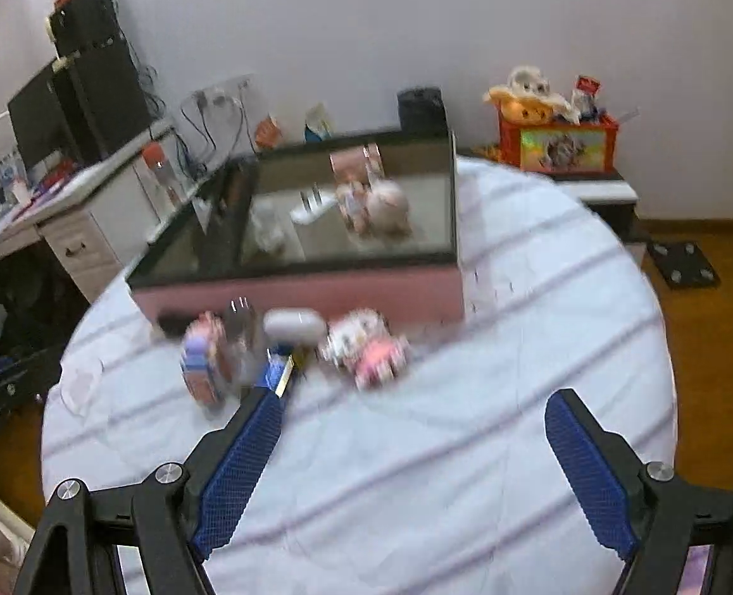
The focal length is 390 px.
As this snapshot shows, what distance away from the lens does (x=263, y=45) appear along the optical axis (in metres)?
1.014

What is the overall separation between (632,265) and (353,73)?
1.066m

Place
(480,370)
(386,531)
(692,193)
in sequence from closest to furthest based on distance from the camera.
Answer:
1. (386,531)
2. (480,370)
3. (692,193)

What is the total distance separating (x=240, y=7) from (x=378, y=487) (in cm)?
130.9

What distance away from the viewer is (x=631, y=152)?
1051 mm

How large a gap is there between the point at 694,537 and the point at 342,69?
125.7 cm

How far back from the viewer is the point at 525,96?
2.627ft

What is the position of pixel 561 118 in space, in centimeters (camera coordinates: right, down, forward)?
(50.9, -48.3, 87.0)

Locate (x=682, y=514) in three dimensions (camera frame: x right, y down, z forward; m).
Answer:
(0.059, 0.043, 0.047)

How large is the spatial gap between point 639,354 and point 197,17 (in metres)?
1.413

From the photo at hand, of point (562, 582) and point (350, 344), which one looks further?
point (350, 344)

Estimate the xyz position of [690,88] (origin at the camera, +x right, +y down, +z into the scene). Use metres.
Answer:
(1.065, -0.714, 0.828)

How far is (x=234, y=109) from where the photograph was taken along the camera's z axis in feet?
3.787

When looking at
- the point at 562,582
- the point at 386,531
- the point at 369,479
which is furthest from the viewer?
the point at 369,479

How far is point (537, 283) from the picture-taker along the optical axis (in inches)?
10.36

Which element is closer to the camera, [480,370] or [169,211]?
[480,370]

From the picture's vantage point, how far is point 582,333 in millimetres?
222

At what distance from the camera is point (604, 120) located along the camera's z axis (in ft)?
2.784

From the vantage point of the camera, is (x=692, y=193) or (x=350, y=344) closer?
(x=350, y=344)

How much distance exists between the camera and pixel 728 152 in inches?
36.44

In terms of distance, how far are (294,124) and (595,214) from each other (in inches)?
38.09

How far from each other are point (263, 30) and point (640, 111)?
4.098 feet

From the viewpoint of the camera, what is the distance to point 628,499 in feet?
0.187
